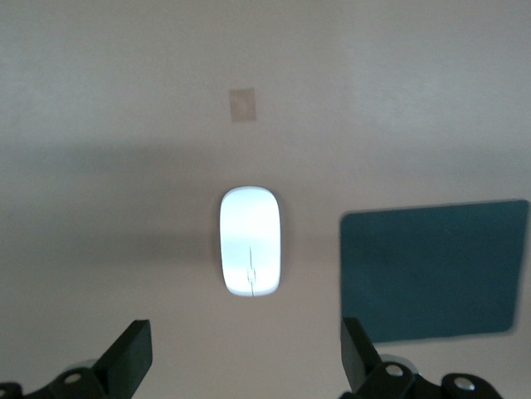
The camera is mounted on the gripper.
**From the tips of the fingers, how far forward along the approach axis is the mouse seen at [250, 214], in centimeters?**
15.9 cm.

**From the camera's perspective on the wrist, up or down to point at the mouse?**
Up, in the camera frame.

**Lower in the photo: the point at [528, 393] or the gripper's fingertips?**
In the photo, the point at [528, 393] appears lower than the gripper's fingertips.

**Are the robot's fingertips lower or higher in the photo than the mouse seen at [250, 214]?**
In the photo, the robot's fingertips appear lower than the mouse seen at [250, 214].

